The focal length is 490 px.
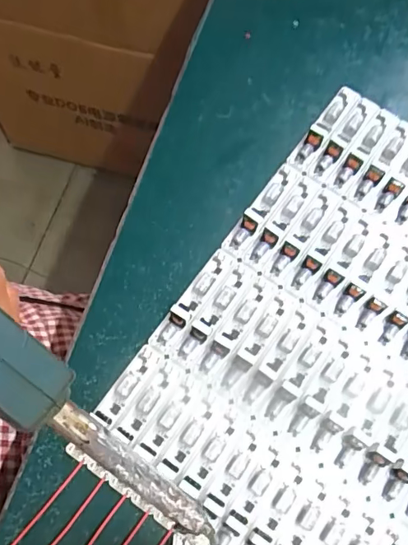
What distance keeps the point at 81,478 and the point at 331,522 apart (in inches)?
5.37

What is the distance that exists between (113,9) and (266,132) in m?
0.551

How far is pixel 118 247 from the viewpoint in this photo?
31.0cm

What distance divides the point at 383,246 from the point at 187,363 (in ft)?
0.462

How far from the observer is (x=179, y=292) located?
294 millimetres

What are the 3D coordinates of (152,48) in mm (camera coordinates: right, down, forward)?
(-83, -342, 825)

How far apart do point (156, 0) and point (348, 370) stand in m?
0.645

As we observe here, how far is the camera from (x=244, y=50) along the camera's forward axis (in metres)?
0.365

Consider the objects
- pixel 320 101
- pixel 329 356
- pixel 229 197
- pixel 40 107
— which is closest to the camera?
pixel 329 356

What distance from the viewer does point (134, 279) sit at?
0.299 m

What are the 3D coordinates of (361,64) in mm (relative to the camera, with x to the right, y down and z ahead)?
(108, -140, 367)

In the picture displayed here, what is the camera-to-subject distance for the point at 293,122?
34.7cm

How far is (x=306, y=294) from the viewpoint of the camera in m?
0.295

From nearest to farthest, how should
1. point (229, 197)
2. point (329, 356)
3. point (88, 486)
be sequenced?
1. point (88, 486)
2. point (329, 356)
3. point (229, 197)

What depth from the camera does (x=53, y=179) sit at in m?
1.176

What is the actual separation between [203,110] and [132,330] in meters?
0.158

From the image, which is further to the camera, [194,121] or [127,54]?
[127,54]

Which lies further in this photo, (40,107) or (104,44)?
(40,107)

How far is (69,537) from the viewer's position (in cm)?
23.5

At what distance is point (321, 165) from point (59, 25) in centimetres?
68.1

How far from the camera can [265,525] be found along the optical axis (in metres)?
0.240

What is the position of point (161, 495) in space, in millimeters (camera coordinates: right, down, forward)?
(-17, 90, 183)

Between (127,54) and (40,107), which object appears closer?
(127,54)
